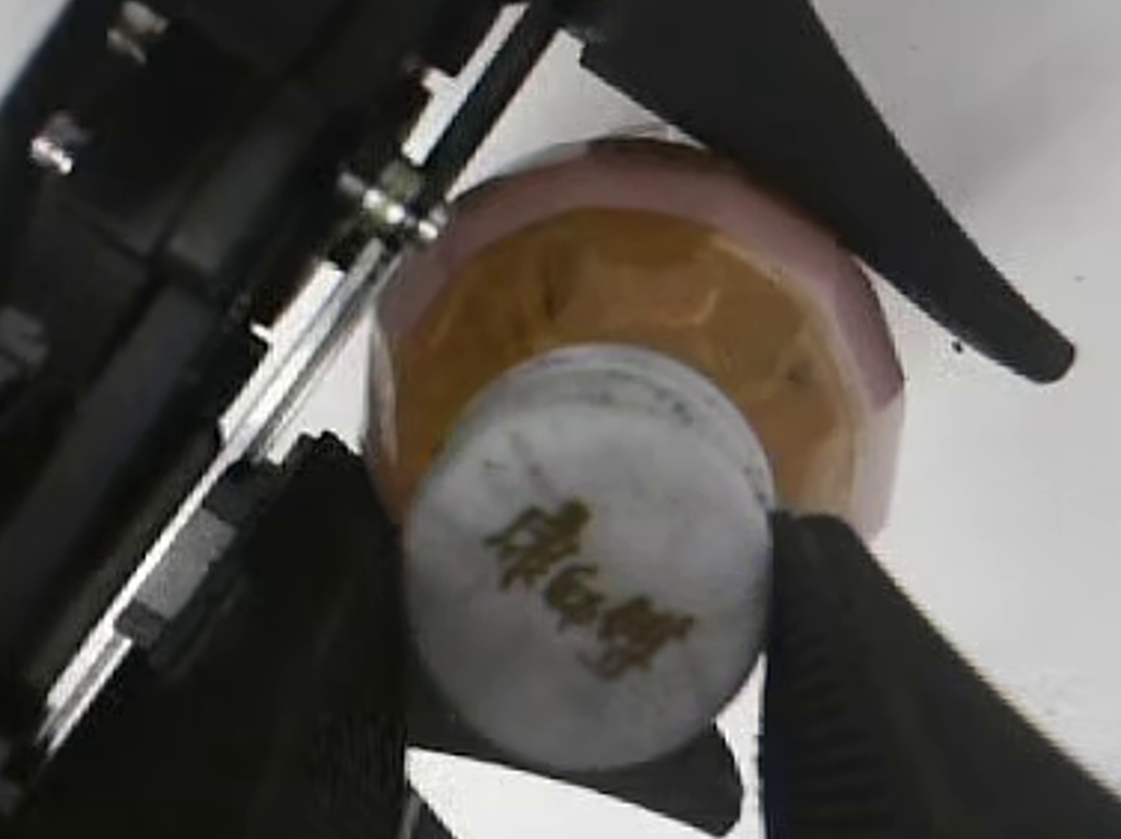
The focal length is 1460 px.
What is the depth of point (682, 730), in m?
0.111
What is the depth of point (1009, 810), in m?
0.078
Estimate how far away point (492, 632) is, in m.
0.110
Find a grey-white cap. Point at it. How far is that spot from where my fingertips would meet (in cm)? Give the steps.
Where the fingertips would meet: at (591, 632), depth ≈ 12.1 cm
Grey-white cap: at (587, 522), depth ≈ 10.8 cm
Ahead = object depth − fingertip depth = 10.8 − 12.1 = -1.3 cm
Right of the fingertips ≈ 0.0 cm
Down from the fingertips ≈ -1.1 cm
Straight-line distance = √(ahead² + right² + down²) = √((-1.3)² + 0.0² + (-1.1)²) = 1.7 cm
